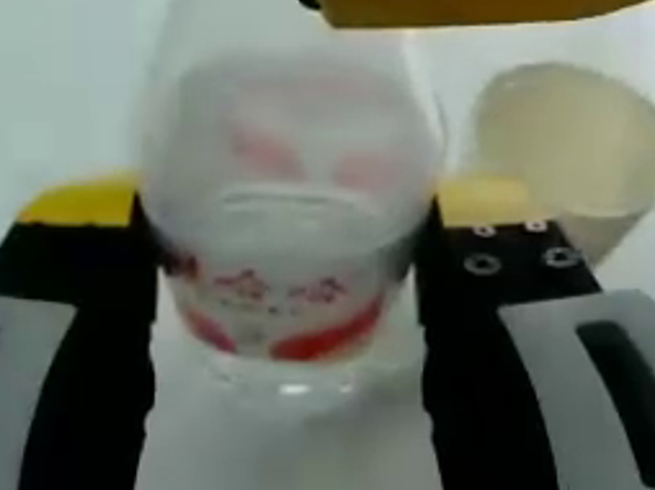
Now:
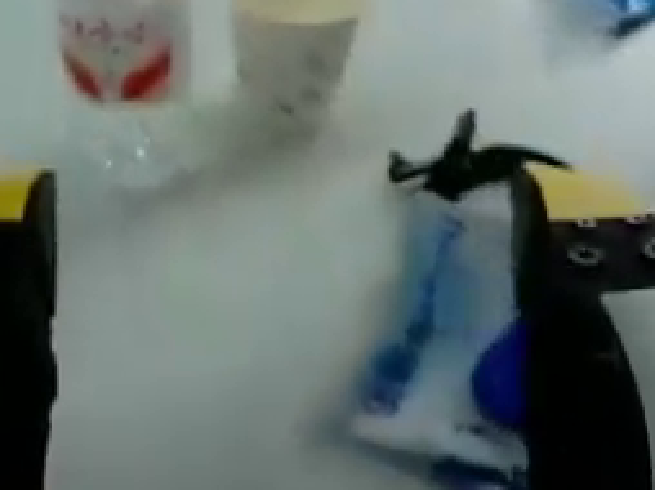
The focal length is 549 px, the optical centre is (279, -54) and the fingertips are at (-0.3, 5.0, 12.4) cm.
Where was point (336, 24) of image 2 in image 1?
[619, 218]
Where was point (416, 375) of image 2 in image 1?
out of view
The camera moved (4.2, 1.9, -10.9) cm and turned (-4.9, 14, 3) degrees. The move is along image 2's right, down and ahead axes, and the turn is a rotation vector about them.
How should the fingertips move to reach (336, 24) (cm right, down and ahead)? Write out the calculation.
Same point in image 1: (619, 218)
Lens distortion: too large to triangulate
Depth ≈ 24.2 cm
Right of the camera = (x - centre x) × depth / focal length = (336 - 279) × 24.2 / 549 = 2.5 cm
Down from the camera = (y - centre y) × depth / focal length = (24 - (-54)) × 24.2 / 549 = 3.4 cm
Offset = (right, down, depth) - fingertips = (2.5, 3.4, 24.2) - (-0.3, 5.0, 12.4) = (2.8, -1.6, 11.8) cm
Between the fingers? no
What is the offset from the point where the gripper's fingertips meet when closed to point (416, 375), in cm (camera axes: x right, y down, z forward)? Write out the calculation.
Same point in image 1: out of view, so can't triangulate
Depth ≈ 14.9 cm
Right of the camera ≈ 4.9 cm
Down from the camera ≈ 15.5 cm
Offset = (right, down, depth) - fingertips = (4.9, 15.5, 14.9) - (-0.3, 5.0, 12.4) = (5.2, 10.5, 2.5) cm
Between the fingers? no
